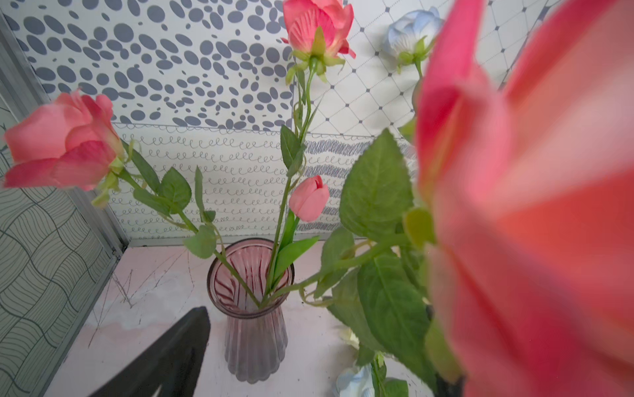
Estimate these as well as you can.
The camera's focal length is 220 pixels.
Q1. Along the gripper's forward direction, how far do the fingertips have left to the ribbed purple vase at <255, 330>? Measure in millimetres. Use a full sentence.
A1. Along where the gripper points, the separation between its tips and the ribbed purple vase at <255, 330> is 111 millimetres.

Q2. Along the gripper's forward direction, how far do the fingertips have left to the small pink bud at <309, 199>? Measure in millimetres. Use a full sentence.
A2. Along where the gripper points, the separation between its tips and the small pink bud at <309, 199> is 136 millimetres.

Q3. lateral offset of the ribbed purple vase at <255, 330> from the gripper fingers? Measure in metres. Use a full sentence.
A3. Compared with the fingertips, the ribbed purple vase at <255, 330> sits off to the side by 0.071 metres to the left.

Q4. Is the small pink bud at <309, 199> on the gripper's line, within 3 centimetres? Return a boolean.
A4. True

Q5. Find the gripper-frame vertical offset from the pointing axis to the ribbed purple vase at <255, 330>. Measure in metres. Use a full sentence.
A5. In the end effector's frame, the vertical correction needed to align with the ribbed purple vase at <255, 330> is 0.176 metres down.

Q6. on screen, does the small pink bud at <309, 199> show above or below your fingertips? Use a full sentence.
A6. The small pink bud at <309, 199> appears above the fingertips in the image.

